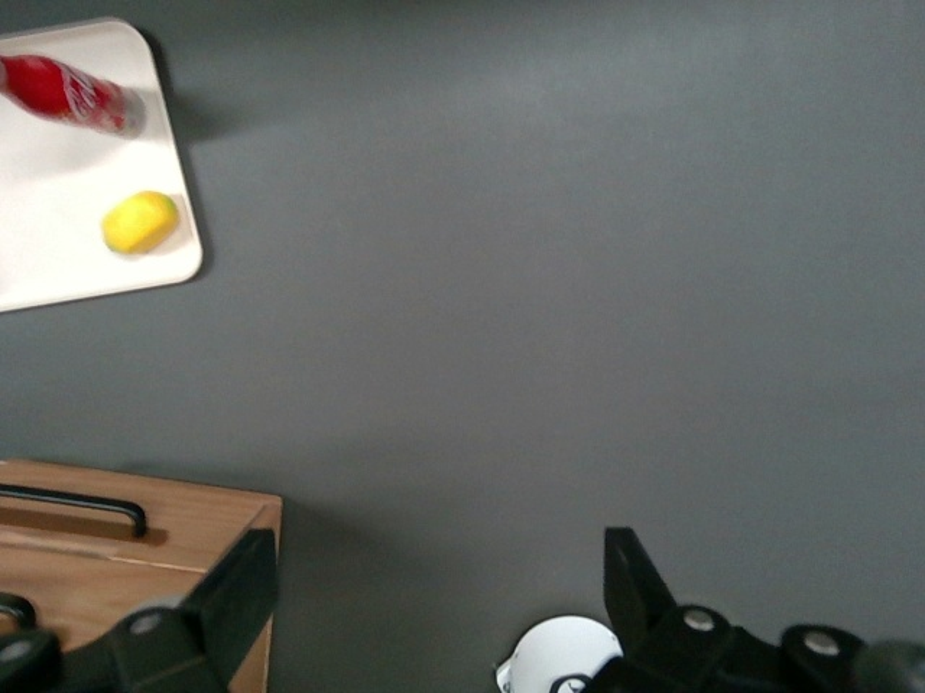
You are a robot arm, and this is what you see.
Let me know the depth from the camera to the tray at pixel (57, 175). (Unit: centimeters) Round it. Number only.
58

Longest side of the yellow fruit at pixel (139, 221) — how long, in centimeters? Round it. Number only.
8

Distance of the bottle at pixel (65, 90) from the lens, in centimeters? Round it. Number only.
46

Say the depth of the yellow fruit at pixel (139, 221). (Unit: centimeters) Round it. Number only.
56

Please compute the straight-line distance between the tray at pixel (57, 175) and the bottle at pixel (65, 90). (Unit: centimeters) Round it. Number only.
16

